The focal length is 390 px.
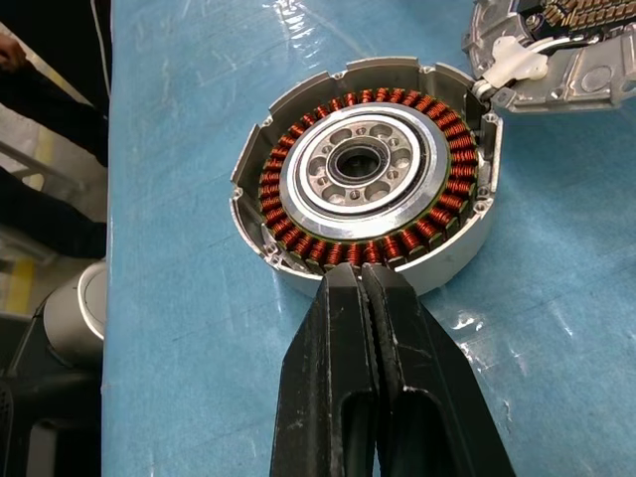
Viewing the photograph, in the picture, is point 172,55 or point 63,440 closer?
point 63,440

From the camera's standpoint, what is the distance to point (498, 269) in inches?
5.14

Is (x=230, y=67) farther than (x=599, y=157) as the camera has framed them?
Yes

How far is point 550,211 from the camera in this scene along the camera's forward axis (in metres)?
0.134

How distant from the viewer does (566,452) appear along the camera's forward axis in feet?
0.339

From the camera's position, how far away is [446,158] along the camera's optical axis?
12.5 centimetres

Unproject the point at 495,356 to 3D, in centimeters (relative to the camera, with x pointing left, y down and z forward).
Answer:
(-5.4, 3.5, 11.8)

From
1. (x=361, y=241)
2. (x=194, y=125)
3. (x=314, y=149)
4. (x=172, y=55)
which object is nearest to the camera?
(x=361, y=241)

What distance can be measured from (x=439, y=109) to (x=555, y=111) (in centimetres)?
3.8

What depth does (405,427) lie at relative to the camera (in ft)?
0.197

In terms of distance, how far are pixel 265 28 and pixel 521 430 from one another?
0.804ft

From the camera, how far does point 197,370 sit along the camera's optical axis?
15.1 cm

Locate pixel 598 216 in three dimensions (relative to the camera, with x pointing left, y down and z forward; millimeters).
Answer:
(-92, -8, 129)

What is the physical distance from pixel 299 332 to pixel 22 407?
227 mm

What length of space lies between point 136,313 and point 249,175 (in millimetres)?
83

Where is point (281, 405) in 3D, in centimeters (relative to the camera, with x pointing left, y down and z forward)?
(0.6, 2.6, 6.2)

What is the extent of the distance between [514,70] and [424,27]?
3.80 inches

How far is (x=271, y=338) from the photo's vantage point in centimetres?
14.7

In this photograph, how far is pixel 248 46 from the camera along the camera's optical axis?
238mm

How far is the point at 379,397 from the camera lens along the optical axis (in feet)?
0.200

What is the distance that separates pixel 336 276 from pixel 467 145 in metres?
0.073

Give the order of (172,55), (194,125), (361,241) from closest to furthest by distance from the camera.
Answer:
(361,241) → (194,125) → (172,55)

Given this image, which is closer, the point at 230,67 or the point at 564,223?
the point at 564,223
